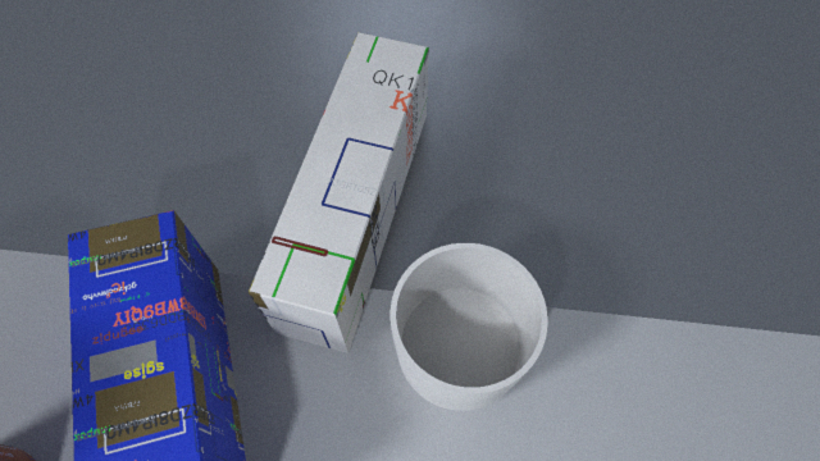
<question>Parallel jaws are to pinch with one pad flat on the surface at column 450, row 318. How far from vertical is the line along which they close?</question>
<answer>0°.</answer>
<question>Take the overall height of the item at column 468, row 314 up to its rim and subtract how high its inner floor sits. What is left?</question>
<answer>1.9 inches.</answer>
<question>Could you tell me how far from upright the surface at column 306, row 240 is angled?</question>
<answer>90°.</answer>
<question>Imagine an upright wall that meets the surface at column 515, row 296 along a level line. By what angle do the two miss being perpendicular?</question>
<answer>88°.</answer>
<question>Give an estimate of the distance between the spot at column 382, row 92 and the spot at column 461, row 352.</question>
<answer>5.4 inches.</answer>
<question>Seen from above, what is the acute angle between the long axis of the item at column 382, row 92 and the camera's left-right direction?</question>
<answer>74°.</answer>
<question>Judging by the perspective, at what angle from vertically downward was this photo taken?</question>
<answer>26°.</answer>
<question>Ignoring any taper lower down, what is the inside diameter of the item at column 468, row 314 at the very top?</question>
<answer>2.5 inches.</answer>
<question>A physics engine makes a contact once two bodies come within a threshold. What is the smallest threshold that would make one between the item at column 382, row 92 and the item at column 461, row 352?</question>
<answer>0.8 inches.</answer>
